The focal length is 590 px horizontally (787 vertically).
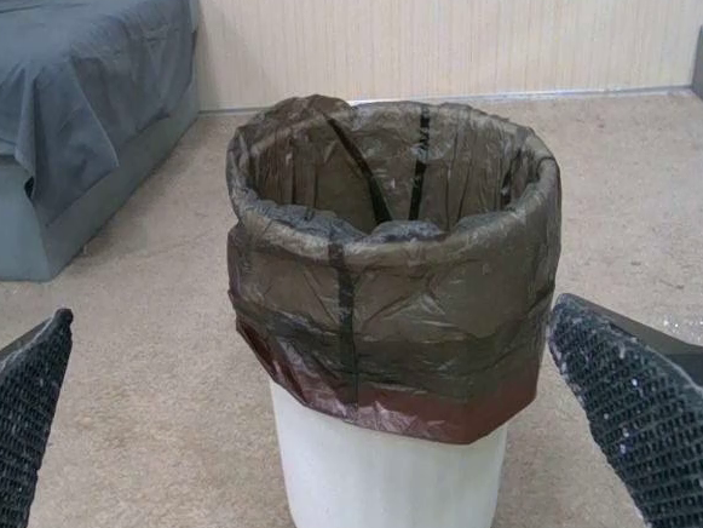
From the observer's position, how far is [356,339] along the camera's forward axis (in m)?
0.35

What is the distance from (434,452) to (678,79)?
1.38 m

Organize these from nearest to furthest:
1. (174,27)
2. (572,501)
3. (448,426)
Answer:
(448,426)
(572,501)
(174,27)

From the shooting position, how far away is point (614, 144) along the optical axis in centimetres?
132.1

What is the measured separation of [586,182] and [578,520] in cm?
71.0

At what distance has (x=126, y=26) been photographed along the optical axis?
3.581ft

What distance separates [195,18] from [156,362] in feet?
3.13

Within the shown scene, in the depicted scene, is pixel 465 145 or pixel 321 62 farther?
pixel 321 62

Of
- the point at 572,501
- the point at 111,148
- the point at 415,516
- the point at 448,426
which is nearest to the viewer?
the point at 448,426

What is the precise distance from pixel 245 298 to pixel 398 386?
108 millimetres

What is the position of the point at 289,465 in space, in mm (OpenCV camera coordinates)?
(-56, 134, 520)

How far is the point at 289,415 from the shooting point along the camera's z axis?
1.613 ft

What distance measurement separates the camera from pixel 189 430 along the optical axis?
68.5 centimetres

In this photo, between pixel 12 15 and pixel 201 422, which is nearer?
pixel 201 422

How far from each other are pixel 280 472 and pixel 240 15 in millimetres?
1145

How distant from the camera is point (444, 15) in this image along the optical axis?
1.51 m

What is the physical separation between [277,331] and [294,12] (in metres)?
1.27

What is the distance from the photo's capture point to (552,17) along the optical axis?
150.3 centimetres

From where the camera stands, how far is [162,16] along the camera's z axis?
124.6 centimetres

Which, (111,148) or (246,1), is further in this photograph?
(246,1)

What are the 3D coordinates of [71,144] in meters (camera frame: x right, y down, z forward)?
(-0.448, -0.144, 0.897)

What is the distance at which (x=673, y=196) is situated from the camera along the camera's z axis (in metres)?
1.12

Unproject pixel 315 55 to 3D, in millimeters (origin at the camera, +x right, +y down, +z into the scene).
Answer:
(-100, -414, 1576)
